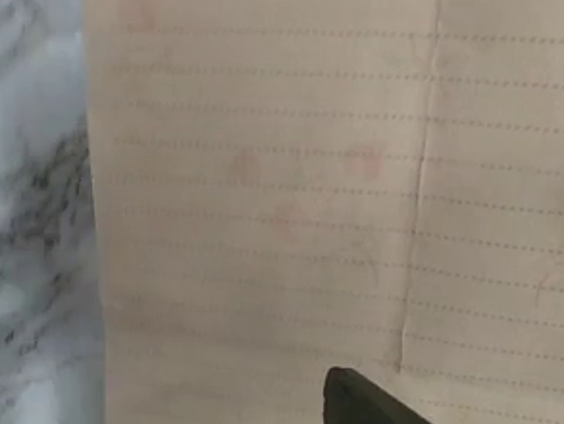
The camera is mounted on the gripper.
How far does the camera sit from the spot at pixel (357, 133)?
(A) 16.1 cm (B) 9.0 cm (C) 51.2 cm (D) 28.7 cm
A
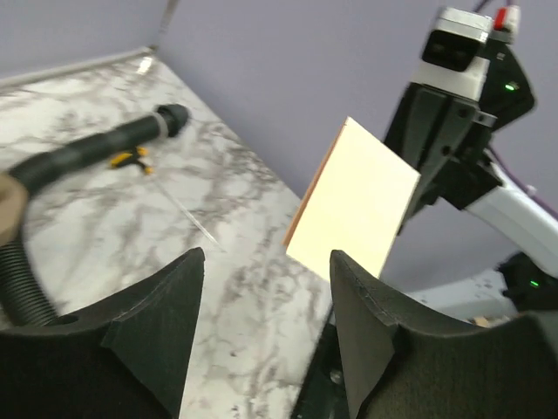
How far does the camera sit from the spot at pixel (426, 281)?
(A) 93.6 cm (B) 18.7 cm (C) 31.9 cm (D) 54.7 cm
A
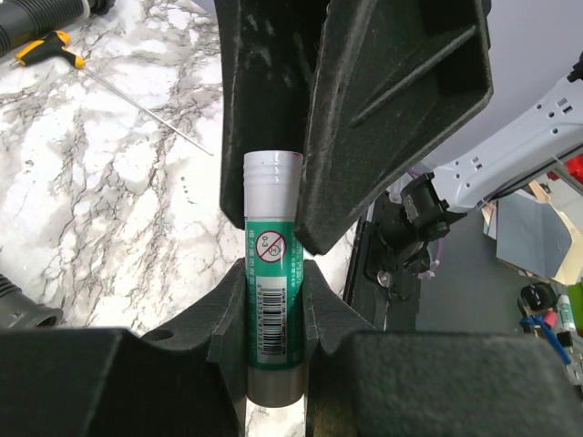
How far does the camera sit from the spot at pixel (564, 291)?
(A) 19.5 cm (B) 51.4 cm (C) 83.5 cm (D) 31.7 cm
C
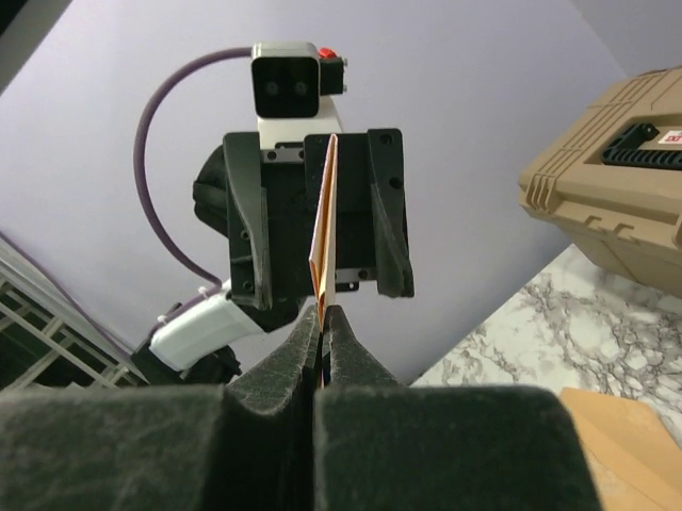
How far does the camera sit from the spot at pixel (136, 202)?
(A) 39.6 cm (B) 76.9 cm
B
